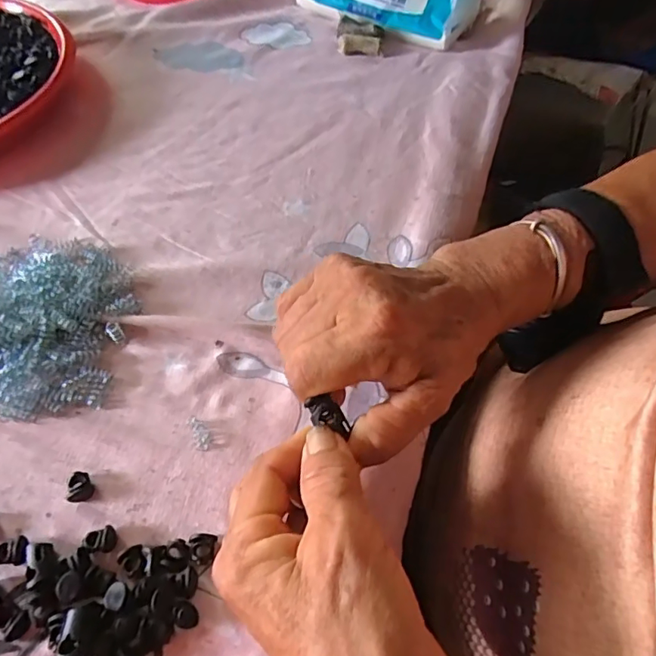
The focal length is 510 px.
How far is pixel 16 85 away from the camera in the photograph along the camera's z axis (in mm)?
403

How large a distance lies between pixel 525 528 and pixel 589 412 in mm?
59

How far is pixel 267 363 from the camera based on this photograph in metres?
0.296

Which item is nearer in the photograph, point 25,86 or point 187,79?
point 25,86

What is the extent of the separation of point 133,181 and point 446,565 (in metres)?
0.337

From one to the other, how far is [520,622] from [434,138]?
0.343 m

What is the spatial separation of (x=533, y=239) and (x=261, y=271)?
0.163 meters

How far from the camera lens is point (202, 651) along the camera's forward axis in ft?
0.696

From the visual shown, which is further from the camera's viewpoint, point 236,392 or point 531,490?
point 236,392

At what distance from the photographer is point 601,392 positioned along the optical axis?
23.0 centimetres

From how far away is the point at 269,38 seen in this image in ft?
1.658

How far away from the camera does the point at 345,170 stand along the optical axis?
389 millimetres

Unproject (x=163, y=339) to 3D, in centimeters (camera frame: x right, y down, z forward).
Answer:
(-9.8, 0.8, 30.4)

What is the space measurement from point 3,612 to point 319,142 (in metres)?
0.359

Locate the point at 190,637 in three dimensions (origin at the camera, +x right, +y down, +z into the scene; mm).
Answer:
(-60, 136, 215)

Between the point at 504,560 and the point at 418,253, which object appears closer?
the point at 504,560

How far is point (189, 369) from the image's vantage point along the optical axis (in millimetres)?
292

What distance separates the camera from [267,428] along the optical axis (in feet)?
0.892

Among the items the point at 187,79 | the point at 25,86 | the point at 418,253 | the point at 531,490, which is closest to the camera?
the point at 531,490

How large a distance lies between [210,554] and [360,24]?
0.473 metres

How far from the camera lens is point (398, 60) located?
486mm

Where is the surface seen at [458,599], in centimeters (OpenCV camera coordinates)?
(6.5, 13.7, 24.7)

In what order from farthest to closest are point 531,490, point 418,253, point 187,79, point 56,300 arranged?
point 187,79, point 418,253, point 56,300, point 531,490
